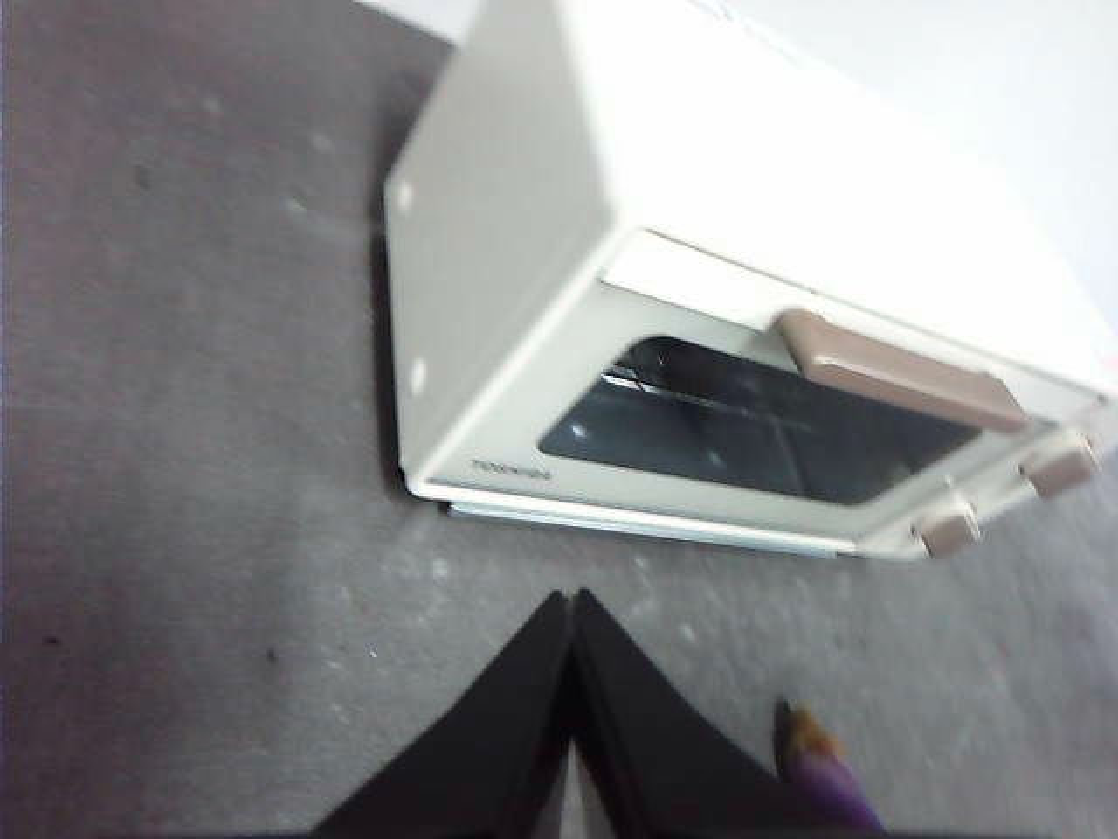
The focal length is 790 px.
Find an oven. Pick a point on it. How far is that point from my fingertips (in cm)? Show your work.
Where the fingertips would meet: at (578, 611), depth ≈ 12.3 cm
Oven: at (699, 263), depth ≈ 25.6 cm
Ahead = object depth − fingertip depth = 25.6 − 12.3 = 13.3 cm
Right of the fingertips ≈ 4.0 cm
Down from the fingertips ≈ -8.1 cm
Total distance = √(ahead² + right² + down²) = √(13.3² + 4.0² + (-8.1)²) = 16.1 cm
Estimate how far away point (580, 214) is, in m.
0.256
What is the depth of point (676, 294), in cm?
26.7
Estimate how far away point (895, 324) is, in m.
0.302
